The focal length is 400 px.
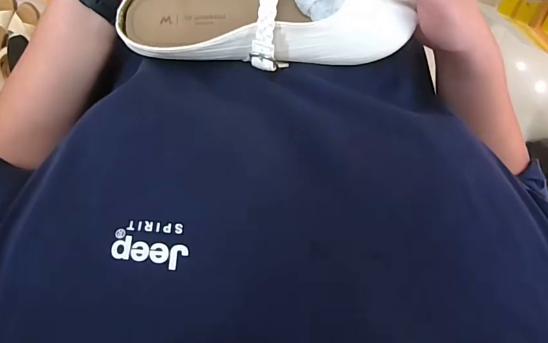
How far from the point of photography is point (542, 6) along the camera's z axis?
98.7 centimetres

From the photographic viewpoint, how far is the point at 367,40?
0.263 m

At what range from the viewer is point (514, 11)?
1099 millimetres

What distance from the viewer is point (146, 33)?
0.267 meters

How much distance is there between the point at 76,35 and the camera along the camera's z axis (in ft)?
0.875

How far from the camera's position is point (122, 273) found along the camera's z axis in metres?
0.173

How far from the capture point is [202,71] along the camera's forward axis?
0.847 feet

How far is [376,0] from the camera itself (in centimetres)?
24.4
